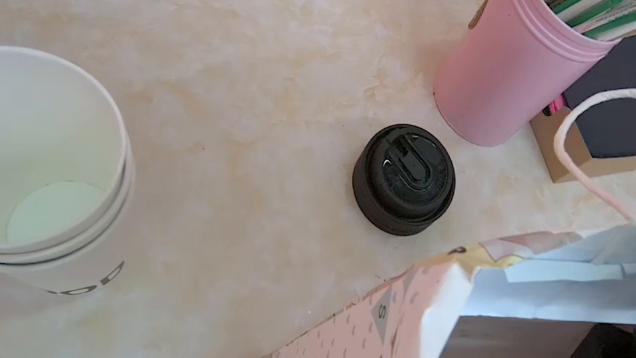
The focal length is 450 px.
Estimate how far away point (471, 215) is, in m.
0.448
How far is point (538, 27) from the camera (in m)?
0.355
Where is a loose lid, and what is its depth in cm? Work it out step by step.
Location: (402, 180)
Edge pixels: (362, 211), (444, 147)
Span in the image = sqrt((444 - 362)**2 + (211 - 147)**2) = 104 px
True span ~ 9.1 cm
Distance = focal length * true span / span in the image = 450 * 9.1 / 104 = 39.4 cm
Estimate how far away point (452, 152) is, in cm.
46.7
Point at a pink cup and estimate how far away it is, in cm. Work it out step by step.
Location: (509, 64)
Edge pixels: (484, 7), (562, 92)
Span in the image = sqrt((562 - 484)**2 + (92 - 7)**2) = 115 px
True span ~ 10.0 cm
Distance = focal length * true span / span in the image = 450 * 10.0 / 115 = 39.1 cm
